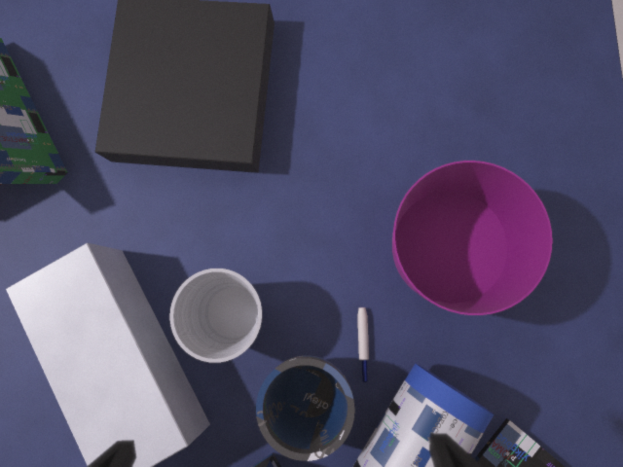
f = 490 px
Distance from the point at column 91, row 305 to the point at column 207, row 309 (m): 0.090
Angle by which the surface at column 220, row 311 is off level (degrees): 0
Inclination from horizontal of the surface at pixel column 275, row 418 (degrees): 81
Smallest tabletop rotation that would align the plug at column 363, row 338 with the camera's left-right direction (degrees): 88
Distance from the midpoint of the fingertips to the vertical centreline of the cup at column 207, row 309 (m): 0.078
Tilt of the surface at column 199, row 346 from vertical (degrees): 9
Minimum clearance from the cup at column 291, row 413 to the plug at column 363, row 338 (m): 0.018
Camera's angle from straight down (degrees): 8
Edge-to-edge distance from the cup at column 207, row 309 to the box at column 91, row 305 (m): 0.027
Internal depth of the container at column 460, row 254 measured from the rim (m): 0.068
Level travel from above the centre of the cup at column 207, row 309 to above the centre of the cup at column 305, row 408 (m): 0.091
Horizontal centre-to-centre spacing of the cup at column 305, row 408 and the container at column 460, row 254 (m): 0.166
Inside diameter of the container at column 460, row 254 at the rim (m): 0.105
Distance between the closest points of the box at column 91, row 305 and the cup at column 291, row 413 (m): 0.051
